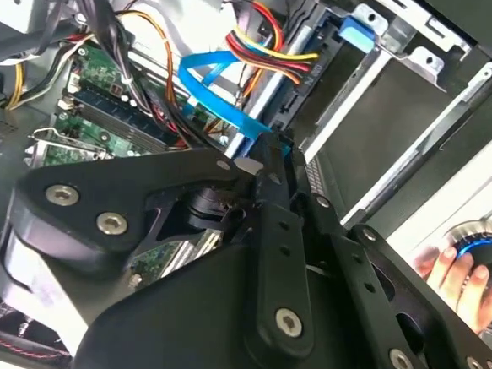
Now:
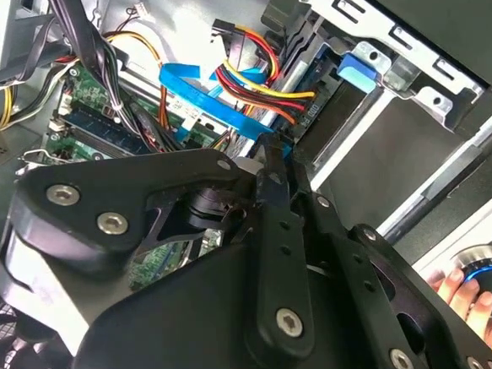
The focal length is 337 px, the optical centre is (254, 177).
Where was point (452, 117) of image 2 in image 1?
[443, 76]
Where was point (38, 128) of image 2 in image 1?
[46, 108]
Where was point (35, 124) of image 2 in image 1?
[44, 104]
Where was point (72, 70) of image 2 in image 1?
[80, 49]
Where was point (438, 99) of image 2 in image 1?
[430, 58]
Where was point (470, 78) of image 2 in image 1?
[459, 35]
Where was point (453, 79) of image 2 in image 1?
[444, 37]
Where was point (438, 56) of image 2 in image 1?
[430, 15]
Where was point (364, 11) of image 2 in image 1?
out of view
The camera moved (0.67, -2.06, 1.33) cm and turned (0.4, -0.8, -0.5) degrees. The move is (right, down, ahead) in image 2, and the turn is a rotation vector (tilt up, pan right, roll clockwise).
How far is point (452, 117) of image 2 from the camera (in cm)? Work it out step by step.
In image 1: (443, 76)
Lens distortion: small
With the camera's turn undone = (443, 76) rotated by (-0.4, 0.8, 0.5) degrees = (450, 79)
Disparity in y = 79 − 117 = -38 px
Pixels from centre = 79 − 177 = -98 px
Depth = (focal length × move down − pixels from centre × move ahead) ÷ disparity = (337 × (-2.06) − (-98) × 1.33) ÷ (-38) = (-694.22 − (-130.34)) ÷ (-38) = -563.88 ÷ (-38) = 14.8 cm
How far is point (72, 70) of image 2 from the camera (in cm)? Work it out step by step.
In image 1: (80, 49)
Lens distortion: small
With the camera's turn undone = (80, 49) rotated by (-0.4, 0.8, 0.5) degrees = (87, 51)
Disparity in y = 51 − 70 = -19 px
Pixels from centre = 51 − 177 = -126 px
Depth = (focal length × move down − pixels from centre × move ahead) ÷ disparity = (337 × (-2.06) − (-126) × 1.33) ÷ (-19) = (-694.22 − (-167.58)) ÷ (-19) = -526.64 ÷ (-19) = 27.7 cm
